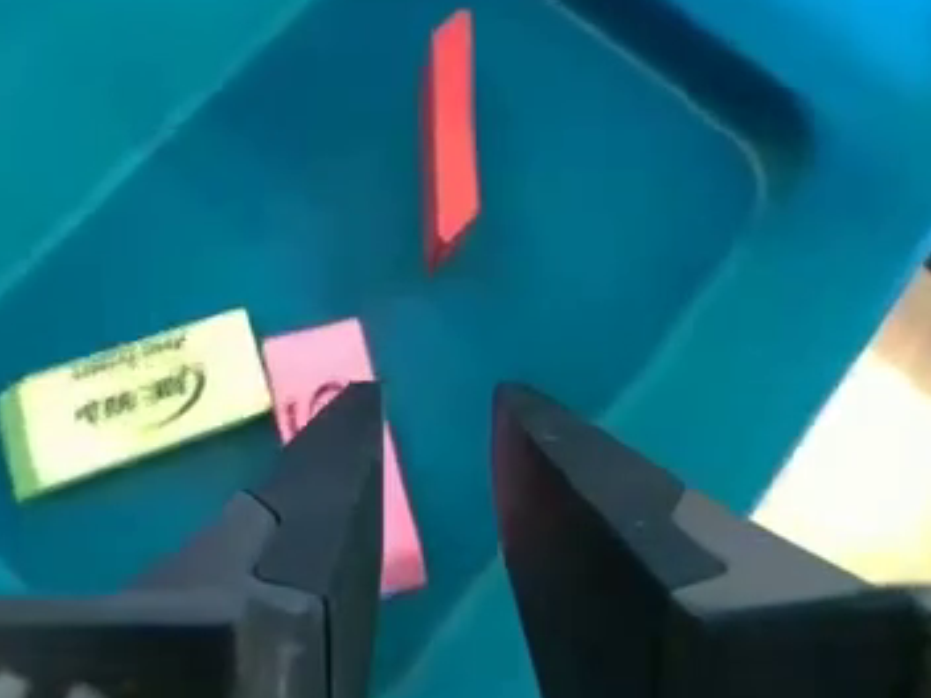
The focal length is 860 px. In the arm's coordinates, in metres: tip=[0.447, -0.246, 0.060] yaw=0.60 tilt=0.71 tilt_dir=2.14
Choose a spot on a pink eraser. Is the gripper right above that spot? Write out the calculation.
Pink eraser: pixel (318, 360)
Where the gripper would land: (412, 473)
Gap right in the picture ≈ -0.018 m
Gap up in the picture ≈ 0.020 m
Picture right, in the arm's axes = (cos(yaw), sin(yaw)) = (cos(0.60), sin(0.60)) = (0.825, 0.565)
Picture up, in the arm's axes = (-sin(yaw), cos(yaw)) = (-0.565, 0.825)
Move = gap right · picture right + gap up · picture up = -0.018 · (0.825, 0.565) + 0.020 · (-0.565, 0.825) = (-0.026, 0.006) m
Goal = tip + move = (0.447, -0.246) + (-0.026, 0.006) = (0.421, -0.240) m
Distance to move = √((-0.026)² + 0.006²) = 0.027 m
Lined up (within 0.02 m)? 0.027 ≥ 0.02, so no
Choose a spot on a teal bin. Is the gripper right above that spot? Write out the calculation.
Teal bin: pixel (826, 30)
Where the gripper would land: (412, 473)
Gap right in the picture ≈ 0.074 m
Gap up in the picture ≈ 0.075 m
Picture right, in the arm's axes = (cos(yaw), sin(yaw)) = (cos(0.60), sin(0.60)) = (0.825, 0.565)
Picture up, in the arm's axes = (-sin(yaw), cos(yaw)) = (-0.565, 0.825)
Move = gap right · picture right + gap up · picture up = 0.074 · (0.825, 0.565) + 0.075 · (-0.565, 0.825) = (0.019, 0.104) m
Goal = tip + move = (0.447, -0.246) + (0.019, 0.104) = (0.466, -0.142) m
Distance to move = √(0.019² + 0.104²) = 0.106 m
Lined up (within 0.02 m)? 0.106 ≥ 0.02, so no
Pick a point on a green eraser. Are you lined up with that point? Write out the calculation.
Green eraser: pixel (130, 405)
Where the gripper would land: (412, 473)
Gap right in the picture ≈ -0.052 m
Gap up in the picture ≈ 0.010 m
Picture right, in the arm's axes = (cos(yaw), sin(yaw)) = (cos(0.60), sin(0.60)) = (0.825, 0.565)
Picture up, in the arm's axes = (-sin(yaw), cos(yaw)) = (-0.565, 0.825)
Move = gap right · picture right + gap up · picture up = -0.052 · (0.825, 0.565) + 0.010 · (-0.565, 0.825) = (-0.049, -0.021) m
Goal = tip + move = (0.447, -0.246) + (-0.049, -0.021) = (0.398, -0.267) m
Distance to move = √((-0.049)² + (-0.021)²) = 0.053 m
Lined up (within 0.02 m)? 0.053 ≥ 0.02, so no
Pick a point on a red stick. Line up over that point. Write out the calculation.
Red stick: pixel (448, 136)
Where the gripper would land: (412, 473)
Gap right in the picture ≈ 0.006 m
Gap up in the picture ≈ 0.060 m
Picture right, in the arm's axes = (cos(yaw), sin(yaw)) = (cos(0.60), sin(0.60)) = (0.825, 0.565)
Picture up, in the arm's axes = (-sin(yaw), cos(yaw)) = (-0.565, 0.825)
Move = gap right · picture right + gap up · picture up = 0.006 · (0.825, 0.565) + 0.060 · (-0.565, 0.825) = (-0.029, 0.053) m
Goal = tip + move = (0.447, -0.246) + (-0.029, 0.053) = (0.418, -0.193) m
Distance to move = √((-0.029)² + 0.053²) = 0.060 m
Lined up already (within 0.02 m)? 0.060 ≥ 0.02, so no
